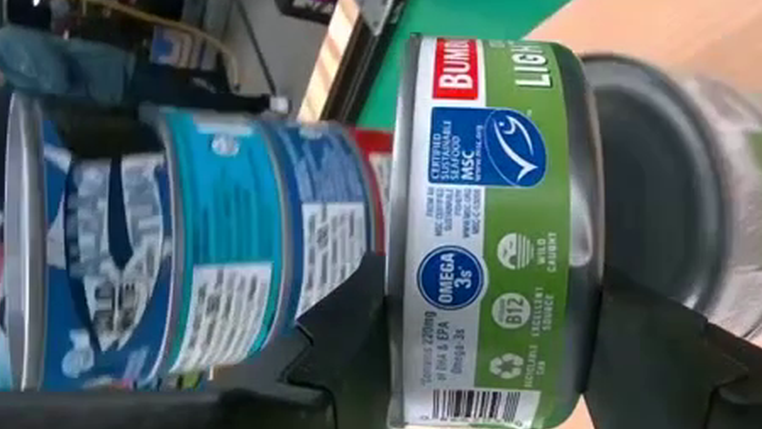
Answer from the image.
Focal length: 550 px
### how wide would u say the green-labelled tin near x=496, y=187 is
The green-labelled tin near x=496, y=187: about 33 mm.

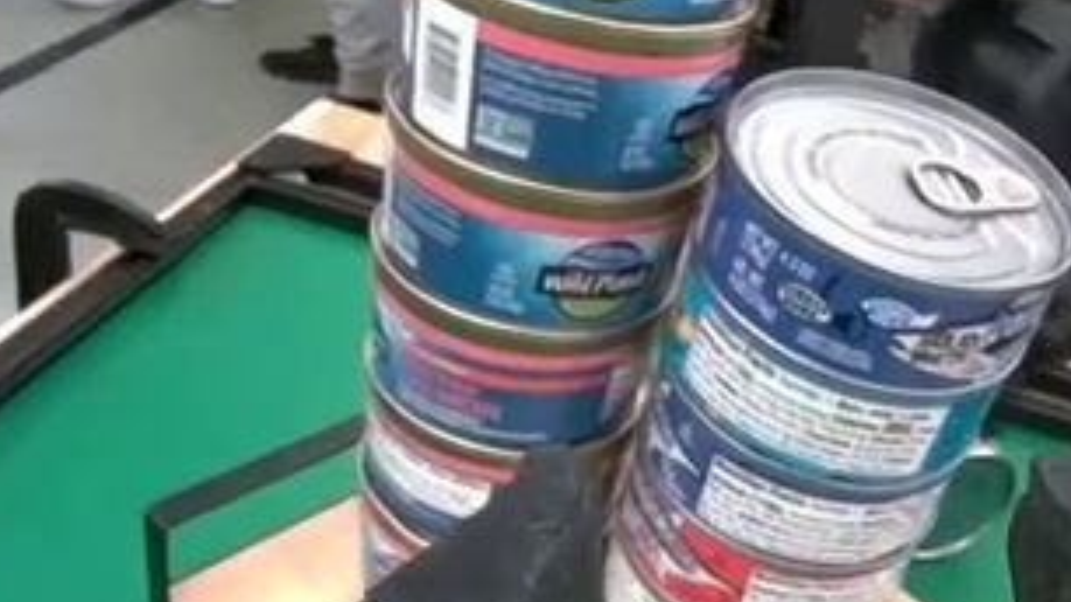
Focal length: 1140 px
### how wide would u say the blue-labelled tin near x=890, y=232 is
The blue-labelled tin near x=890, y=232: about 76 mm.

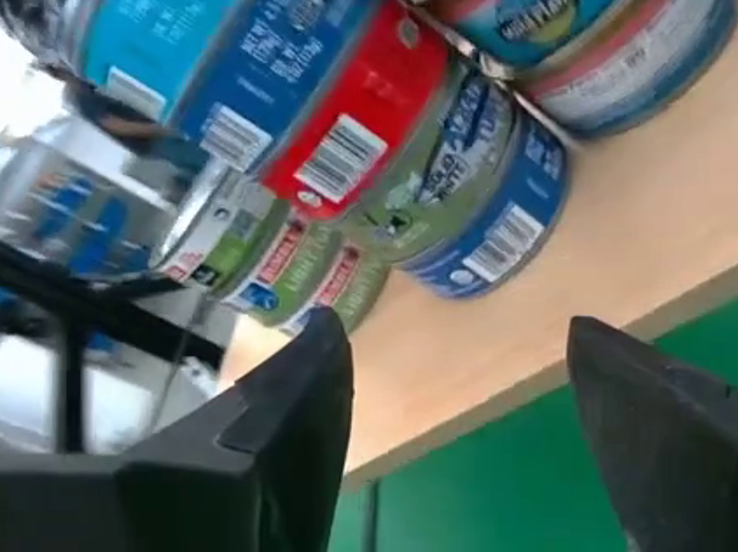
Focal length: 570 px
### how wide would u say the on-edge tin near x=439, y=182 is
The on-edge tin near x=439, y=182: about 34 mm.

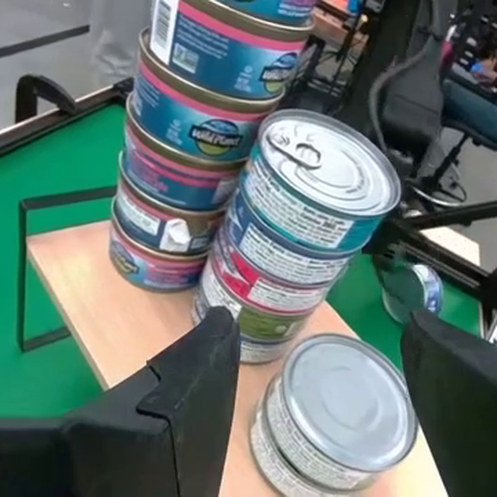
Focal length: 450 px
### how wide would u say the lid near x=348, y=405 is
The lid near x=348, y=405: about 83 mm.

